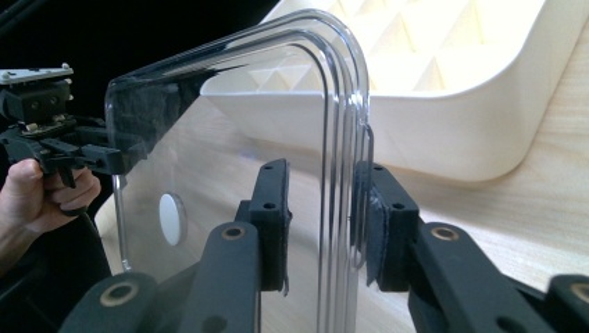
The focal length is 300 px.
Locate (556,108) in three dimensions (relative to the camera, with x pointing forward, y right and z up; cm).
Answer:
(17.5, 15.4, 3.4)

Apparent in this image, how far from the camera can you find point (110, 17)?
1.064 meters

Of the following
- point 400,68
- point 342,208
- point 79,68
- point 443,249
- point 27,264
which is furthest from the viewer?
point 79,68

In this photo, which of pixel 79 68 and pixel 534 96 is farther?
pixel 79 68

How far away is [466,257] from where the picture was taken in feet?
0.203

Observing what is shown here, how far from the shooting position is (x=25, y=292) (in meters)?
0.376

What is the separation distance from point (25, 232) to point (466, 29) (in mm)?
479

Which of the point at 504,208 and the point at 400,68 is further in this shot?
the point at 400,68

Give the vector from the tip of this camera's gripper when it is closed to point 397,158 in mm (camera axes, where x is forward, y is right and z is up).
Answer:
(81, 58, 11)

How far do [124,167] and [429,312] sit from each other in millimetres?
295

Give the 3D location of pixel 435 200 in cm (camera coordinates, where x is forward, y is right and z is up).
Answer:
(18.1, 8.5, -2.1)

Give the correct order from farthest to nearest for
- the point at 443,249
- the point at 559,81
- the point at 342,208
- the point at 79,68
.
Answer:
the point at 79,68
the point at 559,81
the point at 342,208
the point at 443,249

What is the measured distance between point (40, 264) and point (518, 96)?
0.530 m

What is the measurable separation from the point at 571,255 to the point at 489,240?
30 millimetres

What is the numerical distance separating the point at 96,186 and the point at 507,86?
15.38 inches

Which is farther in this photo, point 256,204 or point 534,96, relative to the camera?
point 534,96

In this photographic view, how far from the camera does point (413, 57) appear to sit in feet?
0.850

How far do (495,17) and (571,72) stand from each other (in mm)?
62

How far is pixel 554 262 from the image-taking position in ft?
0.434

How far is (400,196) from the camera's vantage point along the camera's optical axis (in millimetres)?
80

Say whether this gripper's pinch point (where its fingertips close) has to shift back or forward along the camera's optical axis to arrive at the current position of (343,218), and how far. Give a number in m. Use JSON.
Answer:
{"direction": "back", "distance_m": 0.021}

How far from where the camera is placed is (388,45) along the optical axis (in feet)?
0.813

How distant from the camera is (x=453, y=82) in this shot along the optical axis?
0.644ft

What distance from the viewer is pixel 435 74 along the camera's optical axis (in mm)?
194

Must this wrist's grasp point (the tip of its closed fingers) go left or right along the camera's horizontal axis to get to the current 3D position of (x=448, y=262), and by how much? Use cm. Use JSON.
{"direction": "right", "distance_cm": 2.2}

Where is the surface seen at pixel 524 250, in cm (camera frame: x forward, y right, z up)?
(14.1, 10.9, -4.0)

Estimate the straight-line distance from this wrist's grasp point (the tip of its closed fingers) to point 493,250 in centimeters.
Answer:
10.3
